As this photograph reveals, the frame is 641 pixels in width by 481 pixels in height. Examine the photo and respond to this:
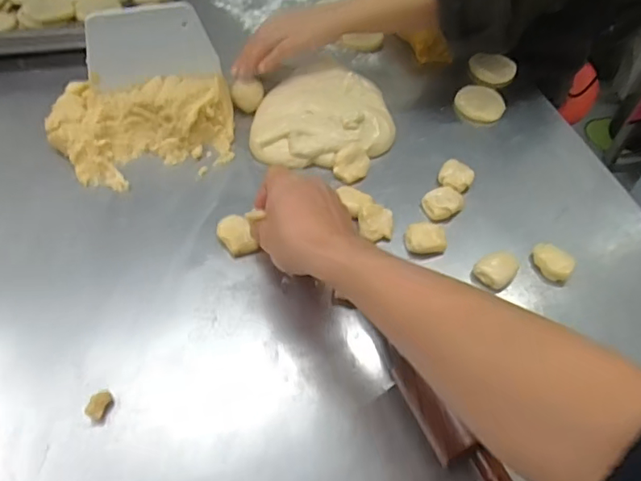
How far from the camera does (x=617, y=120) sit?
204.8 cm

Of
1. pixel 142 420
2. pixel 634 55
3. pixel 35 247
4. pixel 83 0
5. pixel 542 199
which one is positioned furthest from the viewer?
pixel 634 55

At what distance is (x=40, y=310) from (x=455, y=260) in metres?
0.425

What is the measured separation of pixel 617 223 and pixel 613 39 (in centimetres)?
212.8

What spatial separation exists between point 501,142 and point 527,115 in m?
0.085

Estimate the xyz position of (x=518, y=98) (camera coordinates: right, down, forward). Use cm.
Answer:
(28.6, -20.5, 77.4)

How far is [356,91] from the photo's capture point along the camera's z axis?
69.8cm

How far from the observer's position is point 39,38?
2.540 ft

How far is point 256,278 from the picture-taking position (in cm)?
55.4

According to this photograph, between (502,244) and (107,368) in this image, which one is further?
(502,244)

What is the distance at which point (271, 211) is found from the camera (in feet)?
1.535

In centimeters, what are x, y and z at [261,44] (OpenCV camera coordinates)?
(-7.6, -25.2, 69.3)

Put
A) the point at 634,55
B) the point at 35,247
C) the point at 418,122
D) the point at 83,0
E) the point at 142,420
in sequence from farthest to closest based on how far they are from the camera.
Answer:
the point at 634,55, the point at 83,0, the point at 418,122, the point at 35,247, the point at 142,420

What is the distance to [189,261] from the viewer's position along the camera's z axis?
1.855 feet

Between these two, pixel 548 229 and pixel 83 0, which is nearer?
pixel 548 229

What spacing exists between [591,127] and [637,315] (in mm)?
1808

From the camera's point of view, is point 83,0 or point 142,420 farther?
point 83,0

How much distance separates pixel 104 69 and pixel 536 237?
0.540 meters

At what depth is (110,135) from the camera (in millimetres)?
643

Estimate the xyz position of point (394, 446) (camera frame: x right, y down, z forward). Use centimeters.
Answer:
(6.3, 17.5, 45.5)

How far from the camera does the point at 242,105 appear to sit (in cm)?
70.8

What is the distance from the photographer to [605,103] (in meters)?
2.279

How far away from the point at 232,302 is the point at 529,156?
0.417m
